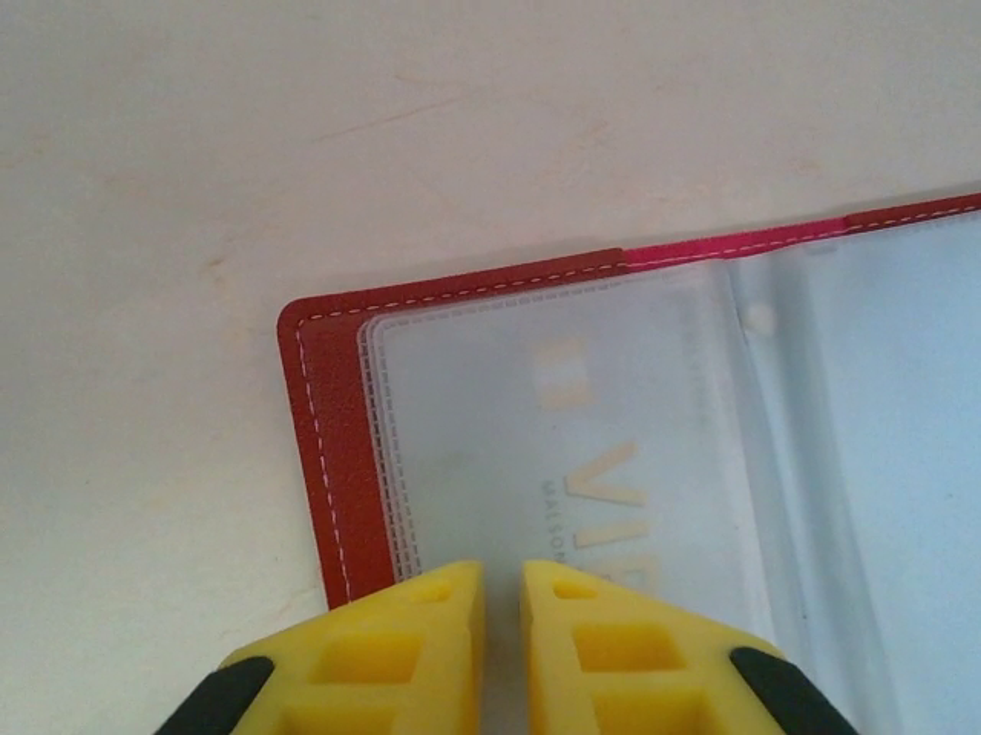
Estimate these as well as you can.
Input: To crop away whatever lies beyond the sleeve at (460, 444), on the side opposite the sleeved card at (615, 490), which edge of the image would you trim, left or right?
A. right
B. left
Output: B
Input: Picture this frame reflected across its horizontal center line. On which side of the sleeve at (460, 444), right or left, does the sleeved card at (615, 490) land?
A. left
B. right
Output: B
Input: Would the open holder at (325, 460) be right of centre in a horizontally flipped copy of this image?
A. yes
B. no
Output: A
